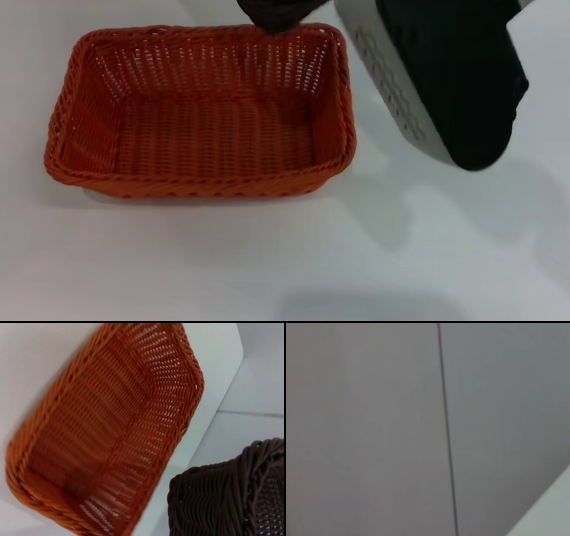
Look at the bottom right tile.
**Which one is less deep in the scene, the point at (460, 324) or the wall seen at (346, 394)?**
The point at (460, 324)

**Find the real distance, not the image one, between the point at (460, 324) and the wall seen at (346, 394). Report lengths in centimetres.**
24.7 cm

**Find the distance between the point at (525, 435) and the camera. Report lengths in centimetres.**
55.6 cm

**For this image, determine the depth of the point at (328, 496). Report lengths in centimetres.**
84.7 cm

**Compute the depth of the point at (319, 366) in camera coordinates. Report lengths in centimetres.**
73.4 cm

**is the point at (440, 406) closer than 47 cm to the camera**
No

